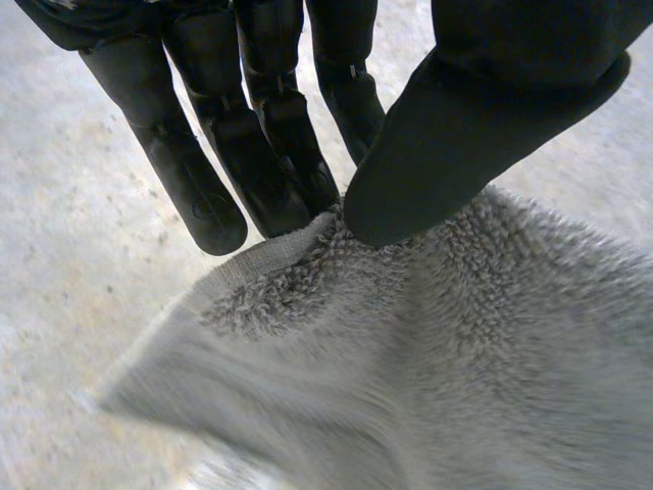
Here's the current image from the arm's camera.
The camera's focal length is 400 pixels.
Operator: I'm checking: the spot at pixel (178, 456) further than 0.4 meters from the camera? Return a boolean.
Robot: true
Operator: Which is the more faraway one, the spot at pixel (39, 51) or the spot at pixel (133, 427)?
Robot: spot at pixel (39, 51)
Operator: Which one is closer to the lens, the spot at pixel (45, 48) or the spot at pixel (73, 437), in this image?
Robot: spot at pixel (73, 437)
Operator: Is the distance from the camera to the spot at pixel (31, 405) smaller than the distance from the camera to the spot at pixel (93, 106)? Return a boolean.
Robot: true
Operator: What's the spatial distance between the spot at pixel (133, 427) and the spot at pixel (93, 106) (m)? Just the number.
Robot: 0.565
